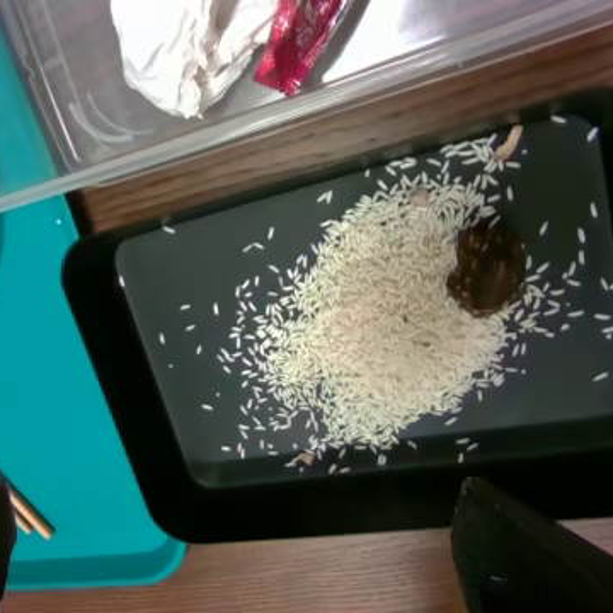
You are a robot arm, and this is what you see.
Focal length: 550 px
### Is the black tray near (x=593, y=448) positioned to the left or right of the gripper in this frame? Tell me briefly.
Should be right.

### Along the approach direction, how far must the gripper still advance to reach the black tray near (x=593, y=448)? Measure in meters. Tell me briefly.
About 0.154 m along the axis.

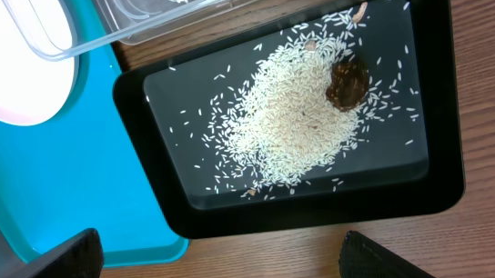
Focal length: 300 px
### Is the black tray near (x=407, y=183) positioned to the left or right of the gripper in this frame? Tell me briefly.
Should be right.

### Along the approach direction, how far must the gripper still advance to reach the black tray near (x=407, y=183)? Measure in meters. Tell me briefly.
About 0.164 m along the axis.

